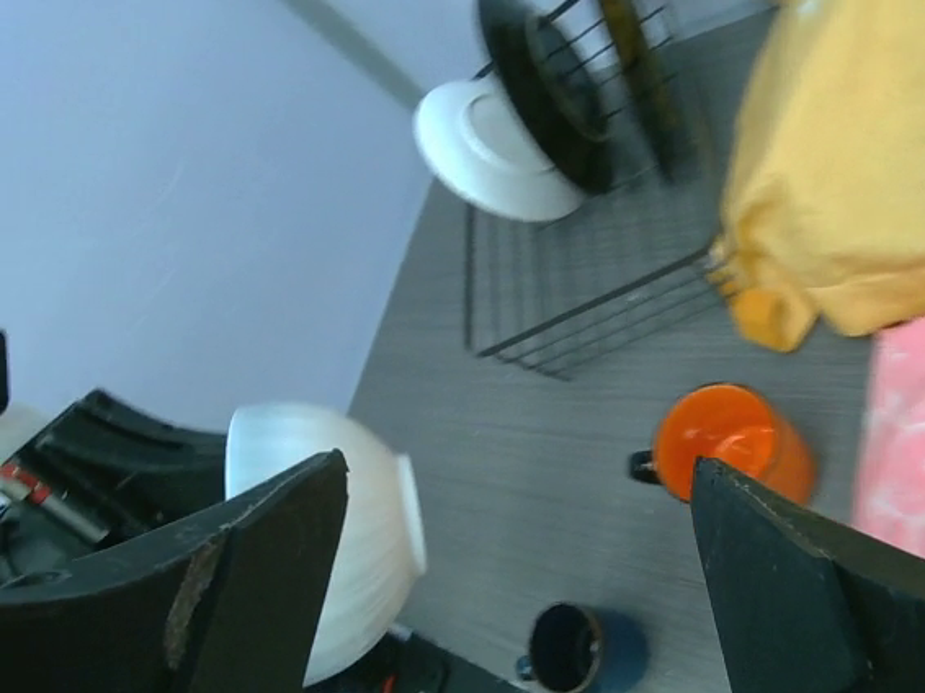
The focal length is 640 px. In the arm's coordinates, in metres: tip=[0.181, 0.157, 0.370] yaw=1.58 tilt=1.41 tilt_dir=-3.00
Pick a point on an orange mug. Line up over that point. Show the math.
Orange mug: at (728, 424)
Where the gripper would land: (895, 632)
Error right in the image ~ -0.072 m
Error up in the image ~ 0.150 m
Image right, in the arm's axes = (cos(yaw), sin(yaw)) = (cos(1.58), sin(1.58)) = (-0.009, 1.000)
Image up, in the arm's axes = (-sin(yaw), cos(yaw)) = (-1.000, -0.009)
Move = error right * image right + error up * image up = -0.072 * (-0.009, 1.000) + 0.150 * (-1.000, -0.009) = (-0.149, -0.073) m
Target = tip + move = (0.181, 0.157) + (-0.149, -0.073) = (0.032, 0.084) m
Distance to move = sqrt((-0.149)**2 + (-0.073)**2) = 0.166 m
Lined up already (within 0.02 m)? 0.166 >= 0.02, so no
